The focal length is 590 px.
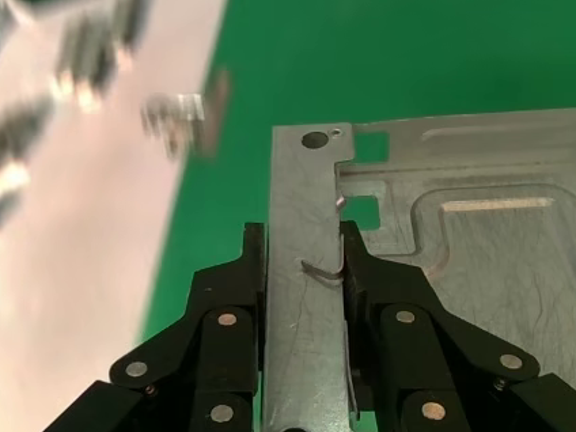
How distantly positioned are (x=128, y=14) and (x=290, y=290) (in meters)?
0.651

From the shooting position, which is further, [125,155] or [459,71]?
[125,155]

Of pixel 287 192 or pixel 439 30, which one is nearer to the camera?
pixel 287 192

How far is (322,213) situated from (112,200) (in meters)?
0.438

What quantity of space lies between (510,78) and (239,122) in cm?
16.9

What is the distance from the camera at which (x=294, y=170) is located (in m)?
0.177

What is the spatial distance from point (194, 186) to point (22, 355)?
0.829 ft

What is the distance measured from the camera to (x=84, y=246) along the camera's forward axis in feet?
1.784

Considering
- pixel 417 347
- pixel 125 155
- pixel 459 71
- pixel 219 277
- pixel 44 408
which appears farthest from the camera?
pixel 125 155

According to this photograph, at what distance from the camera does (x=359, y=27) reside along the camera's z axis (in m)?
0.406

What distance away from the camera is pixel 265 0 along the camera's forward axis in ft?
1.490

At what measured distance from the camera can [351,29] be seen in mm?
408

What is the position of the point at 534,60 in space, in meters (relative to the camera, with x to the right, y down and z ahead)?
(0.141, -0.089, 0.346)

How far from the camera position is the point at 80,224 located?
1.839 feet

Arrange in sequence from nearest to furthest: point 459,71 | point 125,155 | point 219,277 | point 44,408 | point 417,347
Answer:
point 417,347 < point 219,277 < point 459,71 < point 44,408 < point 125,155

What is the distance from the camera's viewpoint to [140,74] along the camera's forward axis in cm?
64.8

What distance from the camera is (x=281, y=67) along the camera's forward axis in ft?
1.350

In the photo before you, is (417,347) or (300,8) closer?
(417,347)

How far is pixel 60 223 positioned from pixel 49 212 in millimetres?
24

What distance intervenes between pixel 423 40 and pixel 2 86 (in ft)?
1.883

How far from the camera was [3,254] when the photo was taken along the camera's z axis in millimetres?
577

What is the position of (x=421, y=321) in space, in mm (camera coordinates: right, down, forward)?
(27, 21, 120)

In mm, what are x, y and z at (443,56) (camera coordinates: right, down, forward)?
(95, -98, 369)
